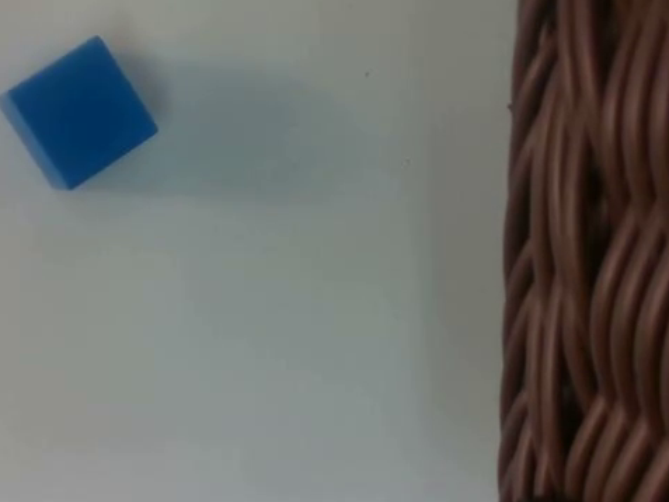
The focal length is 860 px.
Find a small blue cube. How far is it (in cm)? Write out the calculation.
Position in the image: (77, 114)
Edges: (27, 148), (129, 81)
Size in pixels = sqrt((129 - 27)^2 + (148 - 81)^2) = 122 px
True size ≈ 3.5 cm
Distance = focal length * true size / size in pixels = 860 * 3.5 / 122 = 24.7 cm
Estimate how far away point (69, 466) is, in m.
0.271
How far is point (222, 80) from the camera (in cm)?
27.7
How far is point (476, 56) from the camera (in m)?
0.311
